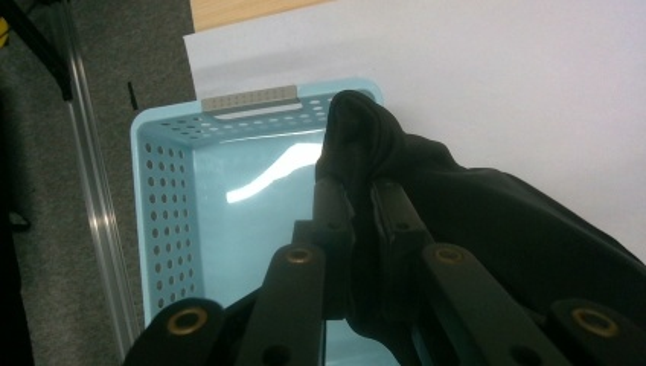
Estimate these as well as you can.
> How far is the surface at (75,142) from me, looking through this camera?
42.2 inches.
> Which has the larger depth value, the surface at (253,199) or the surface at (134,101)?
The surface at (134,101).
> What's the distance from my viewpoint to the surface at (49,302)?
41.8 inches.
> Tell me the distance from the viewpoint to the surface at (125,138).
42.2 inches.
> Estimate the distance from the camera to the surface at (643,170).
12.3 inches.
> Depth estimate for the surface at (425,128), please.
13.1 inches.
